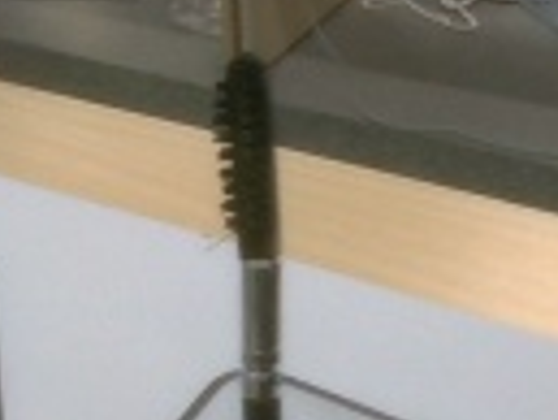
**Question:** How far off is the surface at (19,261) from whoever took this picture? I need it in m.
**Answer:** approximately 0.330 m

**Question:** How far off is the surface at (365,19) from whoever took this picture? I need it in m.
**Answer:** approximately 1.960 m

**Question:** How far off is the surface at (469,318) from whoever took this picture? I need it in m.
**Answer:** approximately 0.303 m

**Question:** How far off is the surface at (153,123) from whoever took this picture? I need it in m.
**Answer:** approximately 0.446 m

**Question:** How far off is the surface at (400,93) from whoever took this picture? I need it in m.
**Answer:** approximately 1.714 m

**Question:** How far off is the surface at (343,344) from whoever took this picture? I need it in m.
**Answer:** approximately 0.293 m

